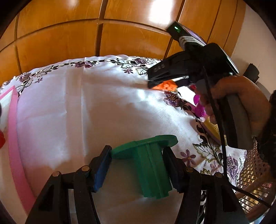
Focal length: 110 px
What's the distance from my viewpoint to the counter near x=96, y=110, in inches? 6.1 in
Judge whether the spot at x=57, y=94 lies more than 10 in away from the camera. no
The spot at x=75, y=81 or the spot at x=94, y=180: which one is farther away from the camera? the spot at x=75, y=81
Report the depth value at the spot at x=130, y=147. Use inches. 3.8 in
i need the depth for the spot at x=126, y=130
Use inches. 5.7 in
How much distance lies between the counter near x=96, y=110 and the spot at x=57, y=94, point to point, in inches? 3.8 in
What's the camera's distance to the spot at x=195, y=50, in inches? 3.7 in
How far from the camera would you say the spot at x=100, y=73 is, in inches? 9.4 in
